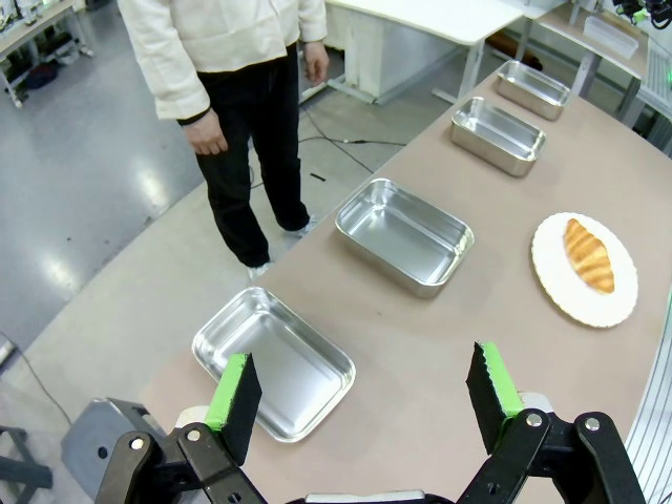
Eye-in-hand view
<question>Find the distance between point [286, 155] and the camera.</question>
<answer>4.0 feet</answer>
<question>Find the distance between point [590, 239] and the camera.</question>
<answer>1.8 feet</answer>
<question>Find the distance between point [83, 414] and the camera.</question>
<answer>2.7 feet</answer>
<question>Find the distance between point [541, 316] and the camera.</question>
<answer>1.7 feet</answer>
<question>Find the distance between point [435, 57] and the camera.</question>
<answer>7.7 feet</answer>
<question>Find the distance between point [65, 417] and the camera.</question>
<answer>4.1 feet</answer>
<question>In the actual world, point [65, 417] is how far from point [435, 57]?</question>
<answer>9.8 feet</answer>
